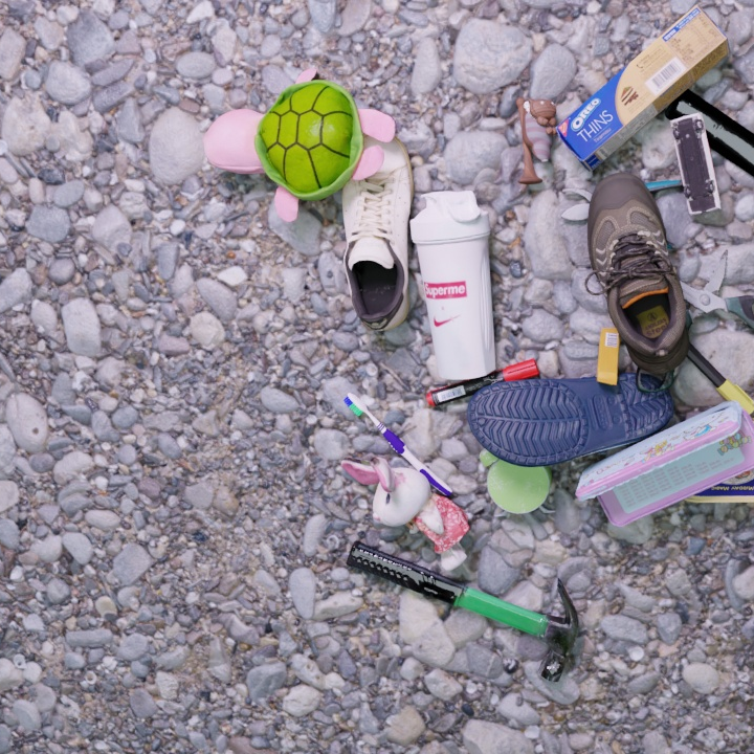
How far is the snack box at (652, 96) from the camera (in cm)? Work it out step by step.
Edge pixels: (572, 150), (716, 25)
True size parallel to the image plane ≈ 21.7 cm
Size in pixels = sqrt((716 - 572)^2 + (150 - 25)^2) = 191 px
Focal length ≈ 960 px
Depth = focal length * true size / size in pixels = 960 * 21.7 / 191 = 109.1 cm
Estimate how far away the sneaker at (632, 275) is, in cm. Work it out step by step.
Edge pixels: (608, 176), (665, 375)
True size parallel to the image plane ≈ 23.0 cm
Size in pixels = sqrt((665 - 608)^2 + (375 - 176)^2) = 207 px
Depth = focal length * true size / size in pixels = 960 * 23.0 / 207 = 106.7 cm
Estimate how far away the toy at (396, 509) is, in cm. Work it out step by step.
Edge pixels: (341, 463), (465, 556)
True size parallel to the image plane ≈ 19.6 cm
Size in pixels = sqrt((465 - 341)^2 + (556 - 463)^2) = 155 px
Depth = focal length * true size / size in pixels = 960 * 19.6 / 155 = 121.4 cm
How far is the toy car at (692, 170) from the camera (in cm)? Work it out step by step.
Edge pixels: (685, 115), (705, 213)
True size parallel to the image plane ≈ 11.6 cm
Size in pixels = sqrt((705 - 685)^2 + (213 - 115)^2) = 100 px
Depth = focal length * true size / size in pixels = 960 * 11.6 / 100 = 111.4 cm
